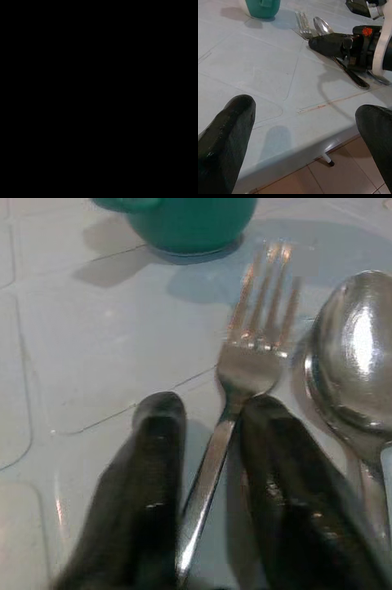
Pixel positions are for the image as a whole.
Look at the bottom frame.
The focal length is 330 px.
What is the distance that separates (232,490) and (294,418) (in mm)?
27

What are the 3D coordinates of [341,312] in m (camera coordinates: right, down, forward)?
(0.050, -0.028, 0.115)

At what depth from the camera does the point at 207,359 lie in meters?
0.129

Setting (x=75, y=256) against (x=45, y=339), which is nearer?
(x=45, y=339)

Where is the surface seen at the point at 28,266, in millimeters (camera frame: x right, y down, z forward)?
(-97, -74, 187)

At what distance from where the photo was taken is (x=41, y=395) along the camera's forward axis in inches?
4.85

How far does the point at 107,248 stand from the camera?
0.196 metres

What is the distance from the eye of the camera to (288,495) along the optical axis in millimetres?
64

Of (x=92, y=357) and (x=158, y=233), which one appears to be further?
(x=158, y=233)

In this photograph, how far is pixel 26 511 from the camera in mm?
95

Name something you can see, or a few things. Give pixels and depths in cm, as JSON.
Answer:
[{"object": "fork", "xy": [249, 354], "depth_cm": 13.2}]

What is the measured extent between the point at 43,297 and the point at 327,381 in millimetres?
141

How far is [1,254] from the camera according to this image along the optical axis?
19.7 centimetres

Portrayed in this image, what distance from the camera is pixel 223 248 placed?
0.188 metres

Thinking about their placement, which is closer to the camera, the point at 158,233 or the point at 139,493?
the point at 139,493

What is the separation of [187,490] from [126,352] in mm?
66

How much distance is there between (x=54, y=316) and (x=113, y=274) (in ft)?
0.139

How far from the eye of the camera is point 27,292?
16.9 cm
